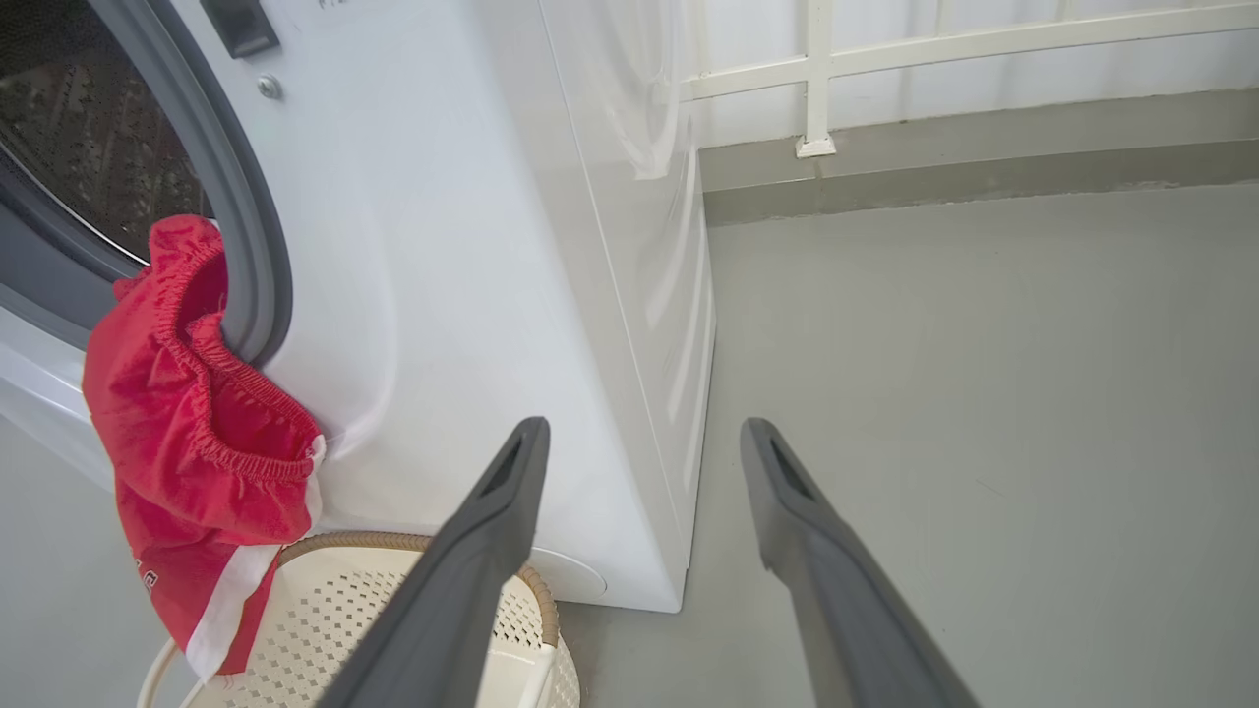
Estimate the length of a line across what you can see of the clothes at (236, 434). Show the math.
Real size ≈ 12.0 cm
Endpoints: (115, 475), (307, 411)
Apparent size = sqrt((307 - 115)^2 + (475 - 411)^2) = 202 px
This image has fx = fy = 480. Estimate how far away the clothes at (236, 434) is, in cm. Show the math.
Depth = focal length * real size / apparent size = 480 * 12.0 / 202 = 28.5 cm
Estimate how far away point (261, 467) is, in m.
0.30
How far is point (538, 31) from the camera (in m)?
0.17
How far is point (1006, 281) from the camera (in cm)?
64.9
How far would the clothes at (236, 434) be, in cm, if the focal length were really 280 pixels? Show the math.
Depth = focal length * real size / apparent size = 280 * 12.0 / 202 = 16.6 cm
